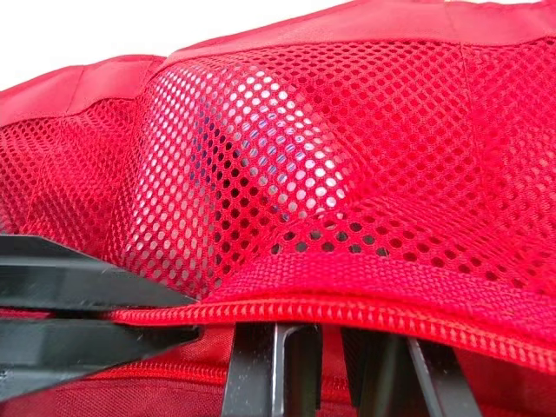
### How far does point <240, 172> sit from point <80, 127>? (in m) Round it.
About 0.09 m apart.

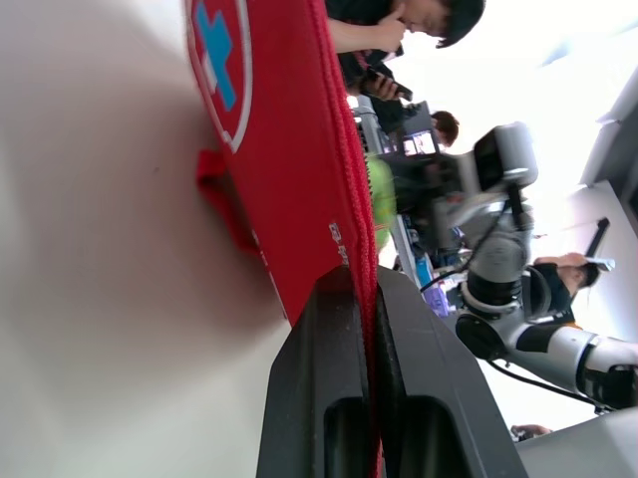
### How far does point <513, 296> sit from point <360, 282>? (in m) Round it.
About 0.41 m apart.

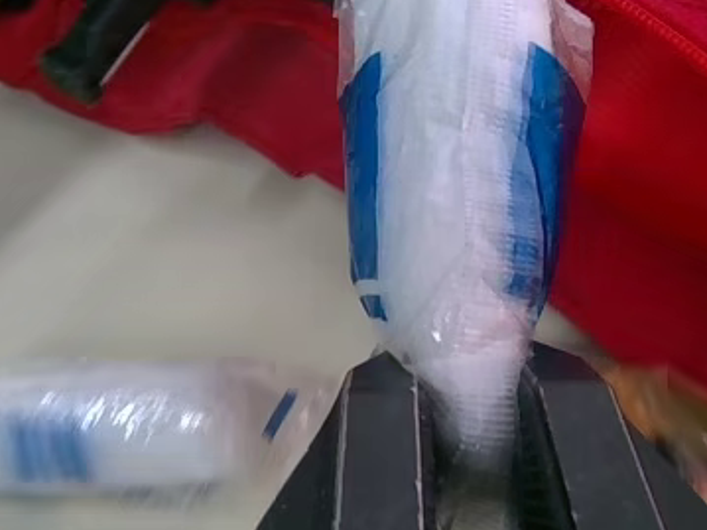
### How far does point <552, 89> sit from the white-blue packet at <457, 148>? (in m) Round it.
About 0.02 m apart.

